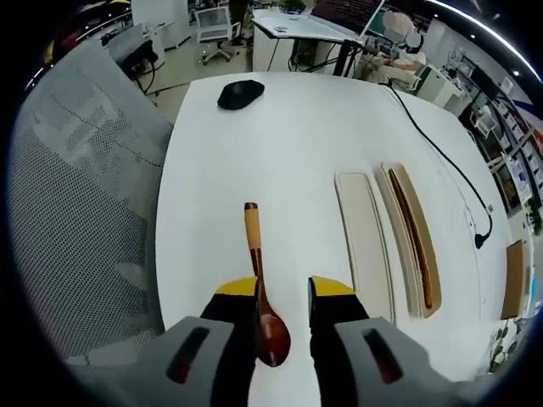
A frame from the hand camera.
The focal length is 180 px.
- How far from point (140, 210) is point (208, 121)? [metres]
- Approximately 0.192 metres.
- Next: depth of point (423, 148) minus depth of point (140, 210). [metres]
- Something like 0.114 metres.
- Which has more distance from the camera: point (208, 121) or point (263, 183)?
- It would be point (208, 121).
- Could you estimate how far point (232, 125) is from the camera? [metres]
- Depth: 0.282 metres.
